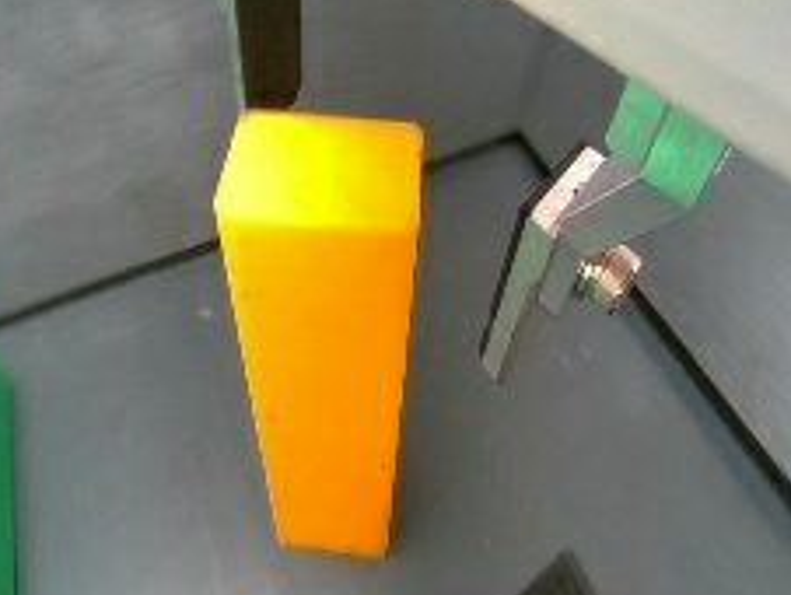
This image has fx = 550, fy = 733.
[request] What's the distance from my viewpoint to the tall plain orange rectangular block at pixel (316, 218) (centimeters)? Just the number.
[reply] 13.0
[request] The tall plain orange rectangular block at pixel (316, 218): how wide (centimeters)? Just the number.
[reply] 4.7
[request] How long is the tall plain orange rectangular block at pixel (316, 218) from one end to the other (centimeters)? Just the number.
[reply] 14.8
